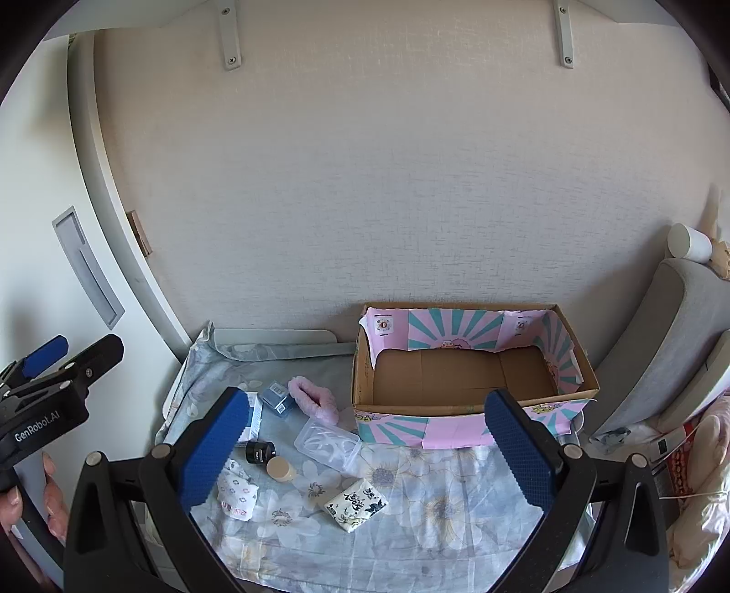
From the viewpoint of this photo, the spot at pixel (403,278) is 15.8 inches away.
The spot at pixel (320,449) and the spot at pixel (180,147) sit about 18.0 inches from each other.
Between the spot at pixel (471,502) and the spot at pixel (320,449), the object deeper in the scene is the spot at pixel (320,449).
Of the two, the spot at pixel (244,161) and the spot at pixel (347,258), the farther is the spot at pixel (347,258).
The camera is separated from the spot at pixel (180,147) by 11.2 inches.
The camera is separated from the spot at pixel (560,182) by 10.9 inches.
